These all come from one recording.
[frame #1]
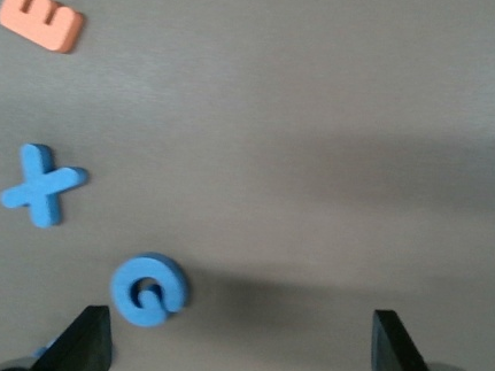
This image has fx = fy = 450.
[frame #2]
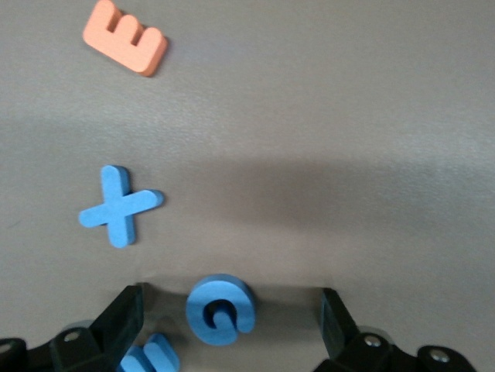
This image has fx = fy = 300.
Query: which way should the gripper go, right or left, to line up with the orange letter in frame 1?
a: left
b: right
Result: a: left
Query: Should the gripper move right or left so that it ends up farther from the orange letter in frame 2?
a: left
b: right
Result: b: right
